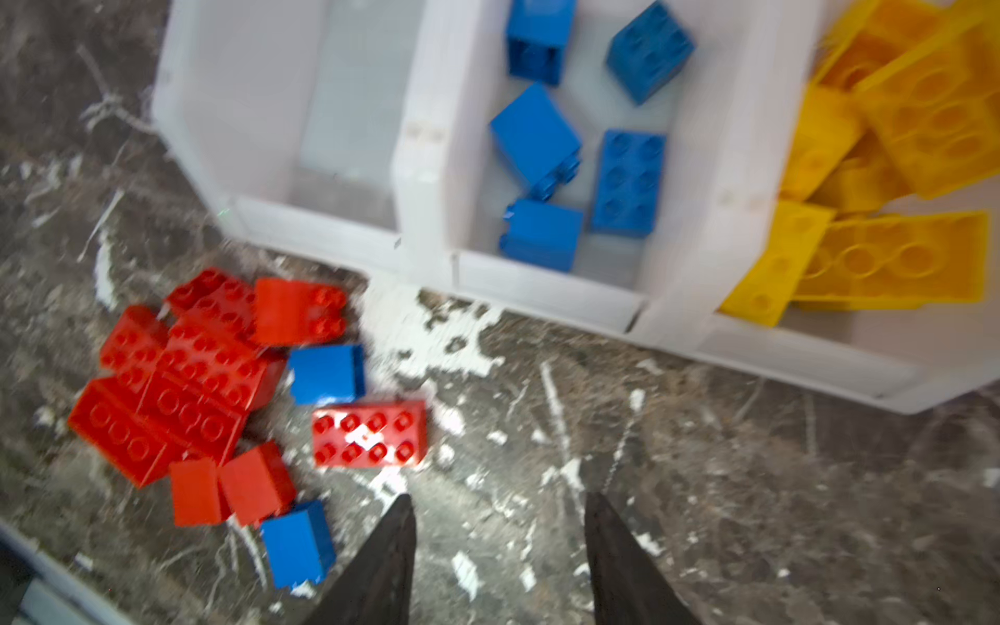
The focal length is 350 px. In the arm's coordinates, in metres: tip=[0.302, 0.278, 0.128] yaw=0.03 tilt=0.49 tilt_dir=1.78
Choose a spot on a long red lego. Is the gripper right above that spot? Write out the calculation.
Long red lego: at (373, 435)
Where the gripper would land: (516, 406)
Gap right in the image ≈ -0.081 m
Gap up in the image ≈ -0.014 m
Image right, in the arm's axes = (cos(yaw), sin(yaw)) = (cos(0.03), sin(0.03)) = (1.000, 0.030)
Image up, in the arm's axes = (-sin(yaw), cos(yaw)) = (-0.030, 1.000)
Move = gap right * image right + gap up * image up = -0.081 * (1.000, 0.030) + (-0.014) * (-0.030, 1.000) = (-0.081, -0.016) m
Target = tip + move = (0.302, 0.278) + (-0.081, -0.016) = (0.221, 0.262) m
Length of the move = sqrt((-0.081)^2 + (-0.016)^2) = 0.083 m
Lined up (within 0.02 m)? 0.083 >= 0.02, so no
